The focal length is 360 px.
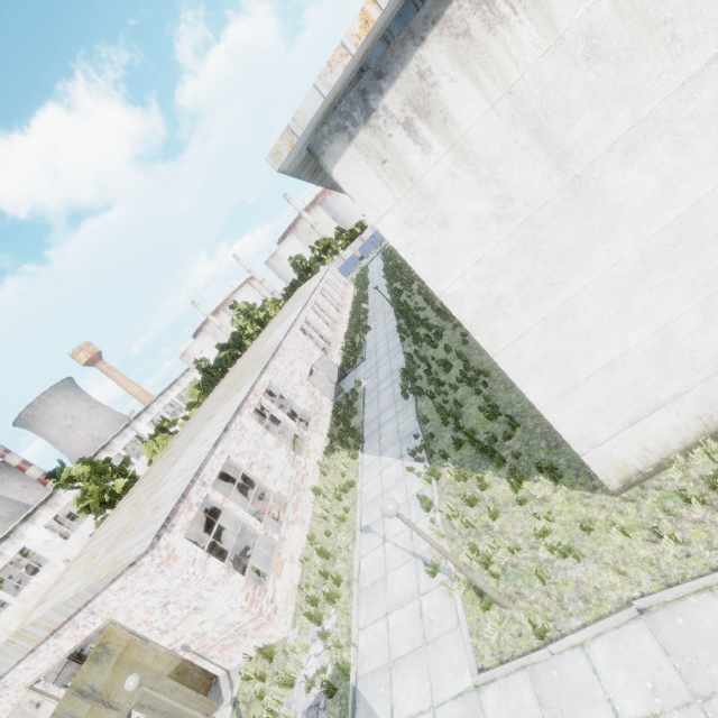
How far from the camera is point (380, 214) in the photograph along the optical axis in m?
4.93

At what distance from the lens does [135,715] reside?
13742mm

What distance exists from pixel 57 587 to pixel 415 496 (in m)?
11.8

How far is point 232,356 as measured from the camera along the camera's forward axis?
50750mm

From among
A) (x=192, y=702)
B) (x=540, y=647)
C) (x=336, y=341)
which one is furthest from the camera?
(x=336, y=341)

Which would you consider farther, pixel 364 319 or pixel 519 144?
pixel 364 319

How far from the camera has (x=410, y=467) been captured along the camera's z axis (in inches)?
463

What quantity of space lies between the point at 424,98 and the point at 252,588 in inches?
498

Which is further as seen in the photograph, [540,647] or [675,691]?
[540,647]

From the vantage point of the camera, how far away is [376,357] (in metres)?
23.2

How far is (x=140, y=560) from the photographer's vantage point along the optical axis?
9.63 metres

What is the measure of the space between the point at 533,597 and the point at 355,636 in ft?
15.2

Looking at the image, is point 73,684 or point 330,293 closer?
point 73,684

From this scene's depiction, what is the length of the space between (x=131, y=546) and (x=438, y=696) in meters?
8.51

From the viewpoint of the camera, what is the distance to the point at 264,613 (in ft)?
34.8

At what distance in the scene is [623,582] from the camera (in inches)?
229

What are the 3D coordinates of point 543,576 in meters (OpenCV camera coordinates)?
(3.41, 4.01, 6.63)

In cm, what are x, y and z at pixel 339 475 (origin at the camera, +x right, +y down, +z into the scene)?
(-85, 503, 1554)

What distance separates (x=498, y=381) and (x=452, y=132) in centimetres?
894

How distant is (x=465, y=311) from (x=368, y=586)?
8.28 metres

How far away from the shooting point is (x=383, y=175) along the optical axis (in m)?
4.74

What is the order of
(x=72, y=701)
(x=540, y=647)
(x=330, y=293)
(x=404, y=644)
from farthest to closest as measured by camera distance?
(x=330, y=293) → (x=72, y=701) → (x=404, y=644) → (x=540, y=647)

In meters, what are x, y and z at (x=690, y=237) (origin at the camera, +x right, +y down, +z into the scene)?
(4.55, -1.67, 4.93)
